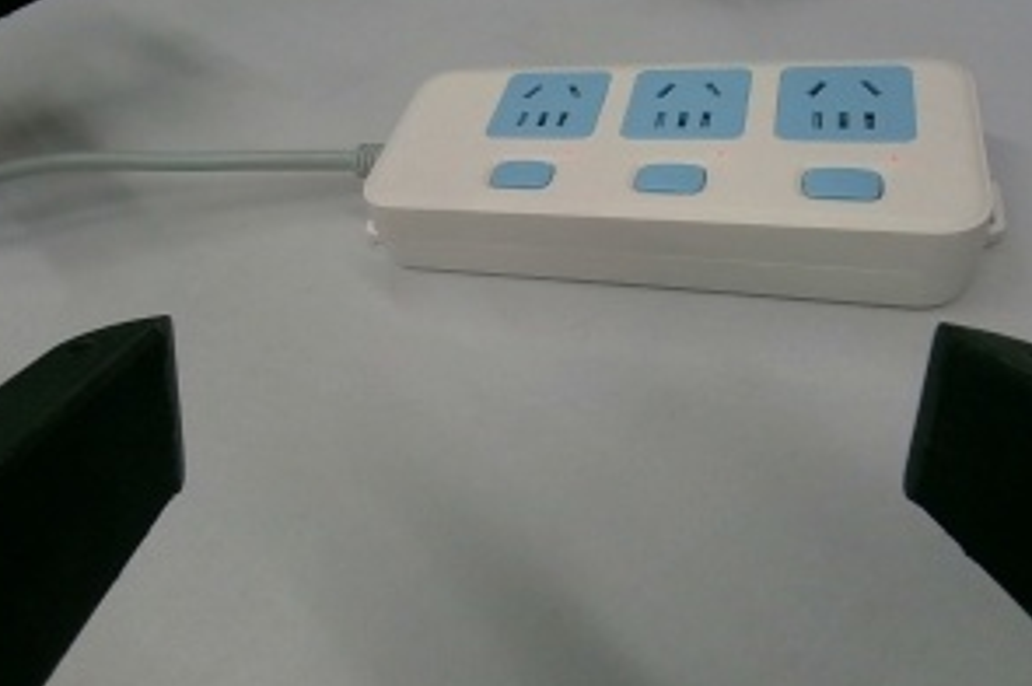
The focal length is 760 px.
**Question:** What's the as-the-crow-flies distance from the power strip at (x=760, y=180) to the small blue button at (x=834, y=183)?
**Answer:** 1.7 centimetres.

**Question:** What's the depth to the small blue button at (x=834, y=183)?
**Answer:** 18.9 centimetres.

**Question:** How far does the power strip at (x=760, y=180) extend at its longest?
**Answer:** 16.4 centimetres.

